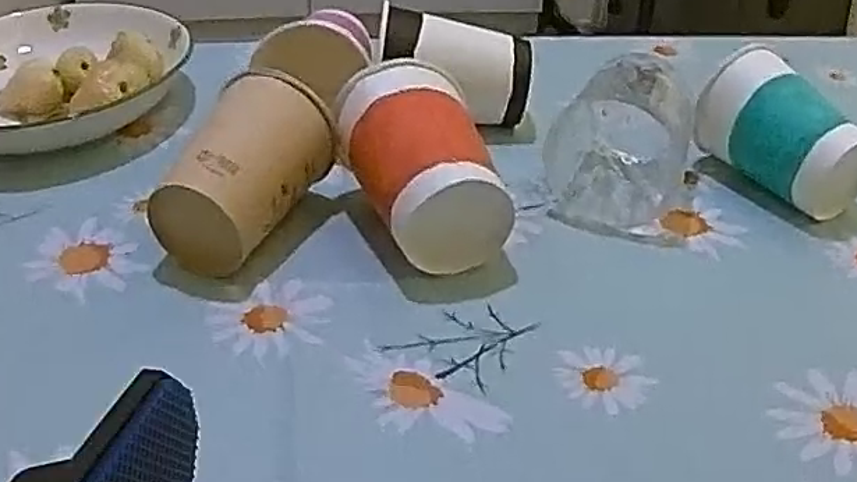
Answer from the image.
If the teal-sleeved cup at pixel <761, 116> is towed to the left on screen, is it being pulled toward the brown paper cup at pixel <258, 153>?
Answer:
Yes.
If the teal-sleeved cup at pixel <761, 116> were packed so it is in the same image column as the brown paper cup at pixel <258, 153>, would that mean pushing it right?
Answer:
No.
